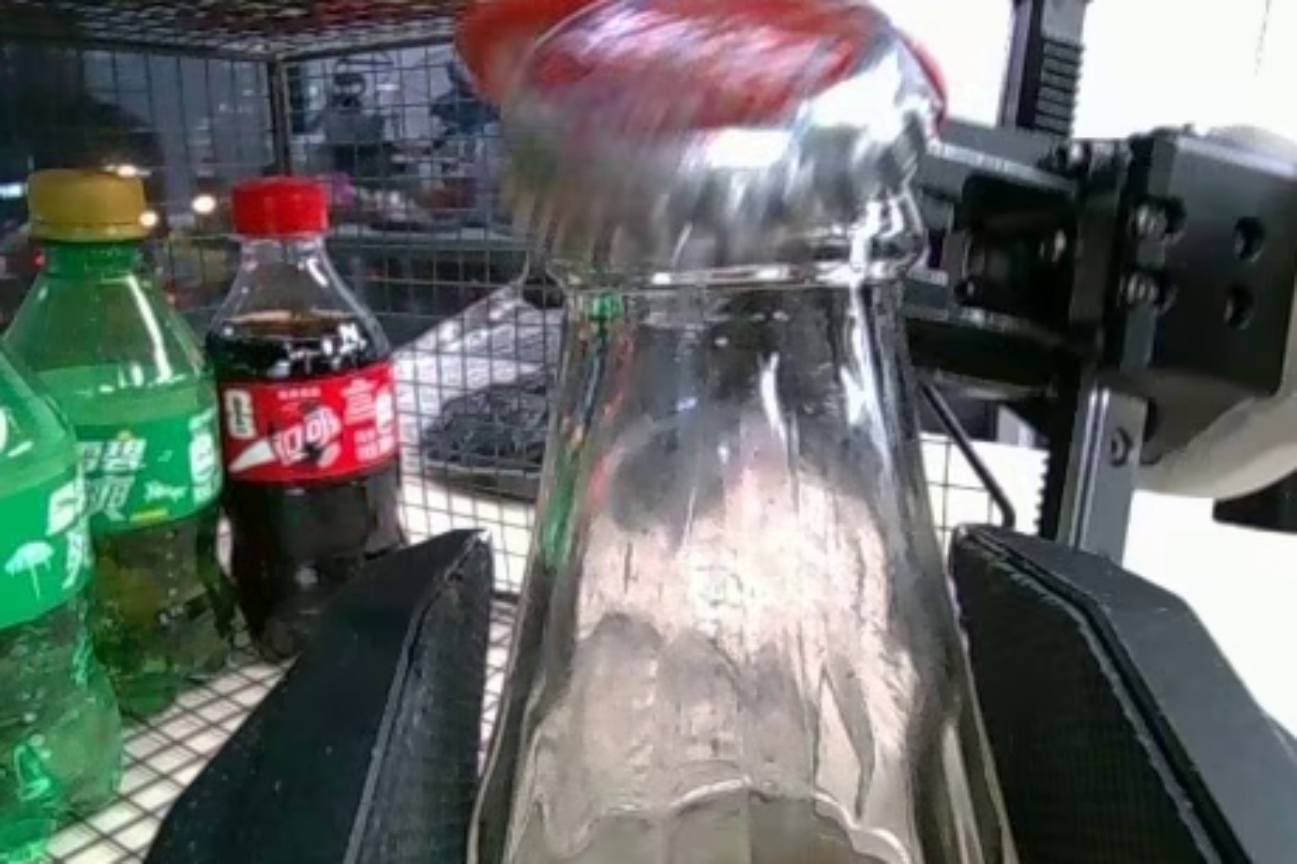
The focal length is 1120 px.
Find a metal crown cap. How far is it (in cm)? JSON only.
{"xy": [721, 122], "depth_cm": 7.9}
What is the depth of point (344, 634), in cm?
8.3
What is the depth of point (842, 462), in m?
0.086
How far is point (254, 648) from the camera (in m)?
0.400
